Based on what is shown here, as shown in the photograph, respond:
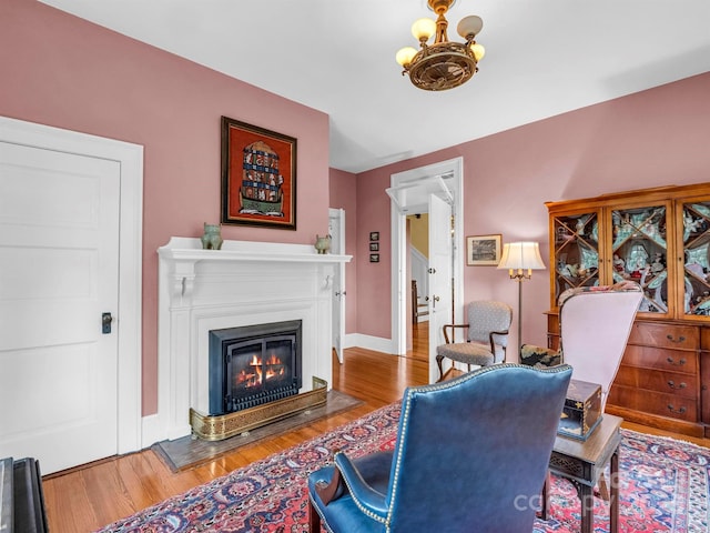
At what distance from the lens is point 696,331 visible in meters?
2.60

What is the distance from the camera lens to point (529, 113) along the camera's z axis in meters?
3.56

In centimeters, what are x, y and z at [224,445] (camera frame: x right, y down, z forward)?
(-94, 130, 247)

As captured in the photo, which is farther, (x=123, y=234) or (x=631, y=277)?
(x=631, y=277)

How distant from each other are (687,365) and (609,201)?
143cm

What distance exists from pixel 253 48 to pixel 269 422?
2.89 m

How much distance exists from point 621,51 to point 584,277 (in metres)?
1.84

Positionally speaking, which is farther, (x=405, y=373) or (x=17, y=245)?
(x=405, y=373)

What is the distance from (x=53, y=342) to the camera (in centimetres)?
215

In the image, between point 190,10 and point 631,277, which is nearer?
point 190,10

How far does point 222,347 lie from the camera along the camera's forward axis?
2662mm

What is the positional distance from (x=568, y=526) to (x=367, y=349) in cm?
386

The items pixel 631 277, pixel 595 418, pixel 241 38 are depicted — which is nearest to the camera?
pixel 595 418

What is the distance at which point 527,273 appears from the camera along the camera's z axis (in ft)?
12.4

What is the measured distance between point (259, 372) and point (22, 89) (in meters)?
2.43

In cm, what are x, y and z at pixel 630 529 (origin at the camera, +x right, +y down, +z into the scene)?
(136, 129, 168)

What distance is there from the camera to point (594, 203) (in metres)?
3.11

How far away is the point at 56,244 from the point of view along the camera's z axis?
7.06 ft

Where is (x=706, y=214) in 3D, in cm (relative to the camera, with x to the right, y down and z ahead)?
(272, -40, 265)

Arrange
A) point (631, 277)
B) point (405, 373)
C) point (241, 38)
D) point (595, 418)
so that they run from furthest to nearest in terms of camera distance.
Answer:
point (405, 373) > point (631, 277) > point (241, 38) > point (595, 418)

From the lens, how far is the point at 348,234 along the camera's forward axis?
5.61m

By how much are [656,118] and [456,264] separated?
232 centimetres

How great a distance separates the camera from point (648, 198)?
2830 millimetres
